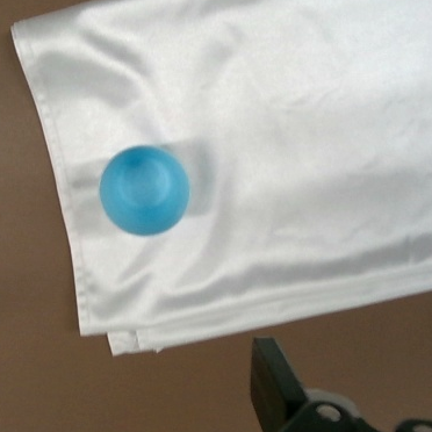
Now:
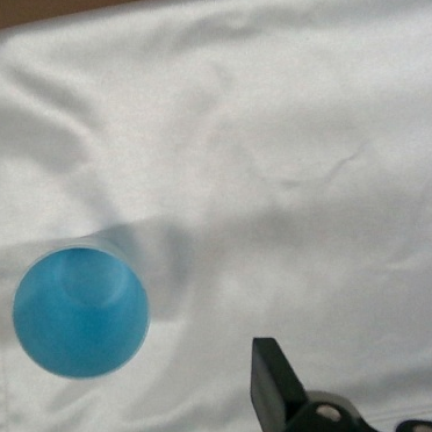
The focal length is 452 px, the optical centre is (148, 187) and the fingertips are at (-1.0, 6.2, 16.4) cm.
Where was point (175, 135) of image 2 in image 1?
[202, 78]
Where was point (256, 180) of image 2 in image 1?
[262, 109]
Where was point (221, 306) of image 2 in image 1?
[239, 204]
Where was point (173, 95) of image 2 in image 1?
[200, 49]
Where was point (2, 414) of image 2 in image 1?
[82, 285]
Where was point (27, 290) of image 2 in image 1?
[97, 195]
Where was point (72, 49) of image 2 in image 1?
[127, 17]
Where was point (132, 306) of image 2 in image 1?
[174, 203]
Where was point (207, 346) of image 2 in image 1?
[230, 234]
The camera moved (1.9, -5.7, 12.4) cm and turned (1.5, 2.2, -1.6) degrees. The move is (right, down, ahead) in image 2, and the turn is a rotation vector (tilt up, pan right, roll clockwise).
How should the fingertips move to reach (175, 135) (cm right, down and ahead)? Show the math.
In image 1: (202, 78)
Lens distortion: small
Without the rotation = (202, 78) rotated by (-1.5, -2.2, 1.6) degrees = (187, 92)
Disparity in y = 92 - 135 = -43 px
Pixels from centre = 92 - 187 = -95 px
Depth = (focal length × move down - pixels from centre × move ahead) / disparity = (452 × (-5.7) - (-95) × 12.4) / (-43) = (-2576.4 - (-1178)) / (-43) = -1398.4 / (-43) = 32.5 cm
Right of the camera = (x - centre x) × depth / focal length = (175 - 148) × 32.5 / 452 = 1.9 cm
Down from the camera = (y - centre y) × depth / focal length = (135 - 187) × 32.5 / 452 = -3.7 cm
Offset = (right, down, depth) - fingertips = (1.9, -3.7, 32.5) - (-1.0, 6.2, 16.4) = (2.9, -9.9, 16.1) cm
Between the fingers? no
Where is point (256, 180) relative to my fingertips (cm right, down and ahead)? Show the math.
In image 1: (262, 109)
Lens distortion: small
Without the rotation = (262, 109) rotated by (-1.5, -2.2, 1.6) degrees = (245, 125)
Disparity in y = 125 - 180 = -55 px
Pixels from centre = 125 - 187 = -62 px
Depth = (focal length × move down - pixels from centre × move ahead) / disparity = (452 × (-5.7) - (-62) × 12.4) / (-55) = (-2576.4 - (-768.8)) / (-55) = -1807.6 / (-55) = 32.9 cm
Right of the camera = (x - centre x) × depth / focal length = (256 - 148) × 32.9 / 452 = 7.9 cm
Down from the camera = (y - centre y) × depth / focal length = (180 - 187) × 32.9 / 452 = -0.5 cm
Offset = (right, down, depth) - fingertips = (7.9, -0.5, 32.9) - (-1.0, 6.2, 16.4) = (8.9, -6.7, 16.5) cm
Between the fingers? no
